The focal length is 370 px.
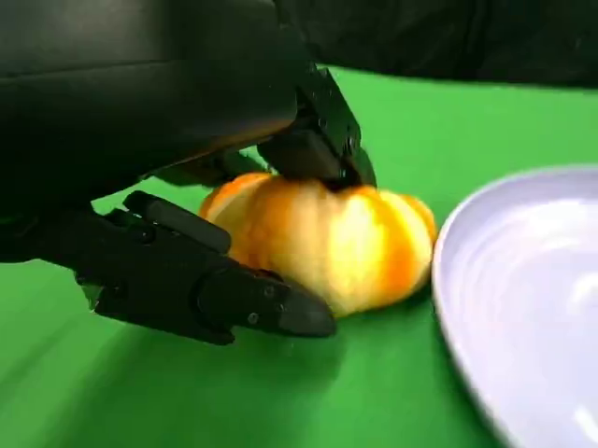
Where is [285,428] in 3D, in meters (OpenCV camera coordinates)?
(-0.006, 0.066, 0.118)

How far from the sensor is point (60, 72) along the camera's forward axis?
53 millimetres

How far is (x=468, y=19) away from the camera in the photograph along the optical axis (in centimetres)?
62.5

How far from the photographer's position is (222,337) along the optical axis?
9.5 centimetres

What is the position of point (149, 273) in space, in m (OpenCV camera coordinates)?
(-0.035, 0.011, 0.083)

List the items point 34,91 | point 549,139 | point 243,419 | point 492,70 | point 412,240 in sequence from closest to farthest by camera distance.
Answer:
point 34,91 → point 243,419 → point 412,240 → point 549,139 → point 492,70

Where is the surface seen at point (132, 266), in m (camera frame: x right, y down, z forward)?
(-0.038, 0.009, 0.081)

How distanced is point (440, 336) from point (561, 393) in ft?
0.135

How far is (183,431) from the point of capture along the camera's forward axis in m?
0.118

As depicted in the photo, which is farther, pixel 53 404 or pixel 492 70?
pixel 492 70

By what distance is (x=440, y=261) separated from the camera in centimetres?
14.9

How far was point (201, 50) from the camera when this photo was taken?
0.226 ft

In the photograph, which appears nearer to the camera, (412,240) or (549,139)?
(412,240)

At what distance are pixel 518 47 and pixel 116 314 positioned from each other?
2.459ft

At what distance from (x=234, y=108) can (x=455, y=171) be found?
20.6 cm

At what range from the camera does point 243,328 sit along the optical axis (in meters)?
0.150

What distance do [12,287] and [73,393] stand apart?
76mm

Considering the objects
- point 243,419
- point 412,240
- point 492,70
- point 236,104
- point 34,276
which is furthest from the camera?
point 492,70

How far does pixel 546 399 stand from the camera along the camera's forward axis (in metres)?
0.120

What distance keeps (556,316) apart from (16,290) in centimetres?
23.8

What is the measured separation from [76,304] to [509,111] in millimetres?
357

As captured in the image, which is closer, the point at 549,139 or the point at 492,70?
the point at 549,139

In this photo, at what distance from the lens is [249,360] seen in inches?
5.44
